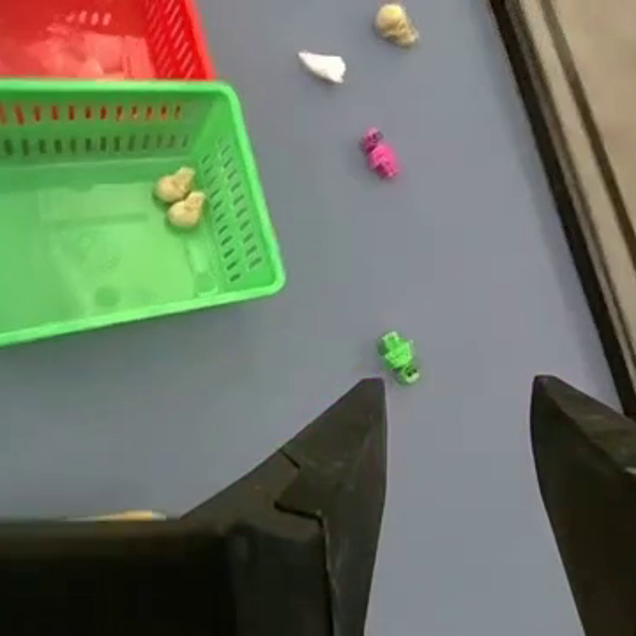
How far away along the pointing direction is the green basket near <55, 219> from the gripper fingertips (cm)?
Around 19.5 cm forward.
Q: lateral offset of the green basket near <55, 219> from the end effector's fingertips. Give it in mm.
Looks like 189 mm left.
